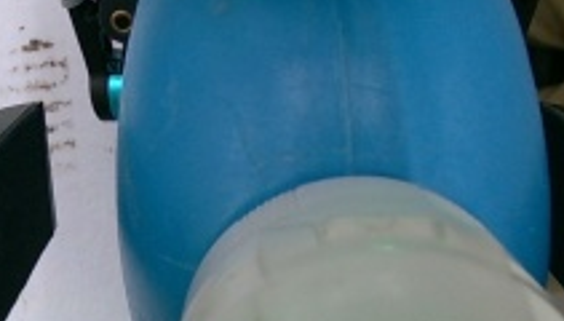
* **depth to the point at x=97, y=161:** 307 mm
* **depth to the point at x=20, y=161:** 90 mm
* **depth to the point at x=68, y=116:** 302 mm
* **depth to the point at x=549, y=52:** 514 mm
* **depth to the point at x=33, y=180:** 95 mm
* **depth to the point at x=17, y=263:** 90 mm
